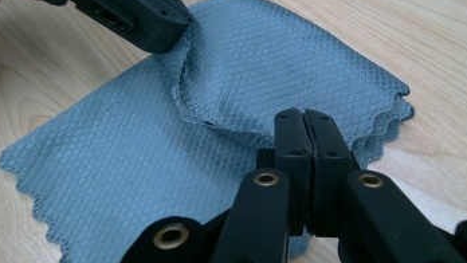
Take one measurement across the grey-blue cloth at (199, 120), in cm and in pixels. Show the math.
Physical size: about 15.0 cm
Endpoints: (33, 197), (352, 51)
Size in the image = sqrt((352 - 33)^2 + (197 - 51)^2) = 351 px
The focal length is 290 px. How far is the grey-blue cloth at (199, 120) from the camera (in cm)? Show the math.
Distance = focal length * physical size / size in the image = 290 * 15.0 / 351 = 12.4 cm
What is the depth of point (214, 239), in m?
0.061
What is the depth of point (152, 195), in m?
0.111
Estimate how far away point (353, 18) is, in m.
0.179
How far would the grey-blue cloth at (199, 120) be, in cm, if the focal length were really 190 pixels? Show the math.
Distance = focal length * physical size / size in the image = 190 * 15.0 / 351 = 8.1 cm
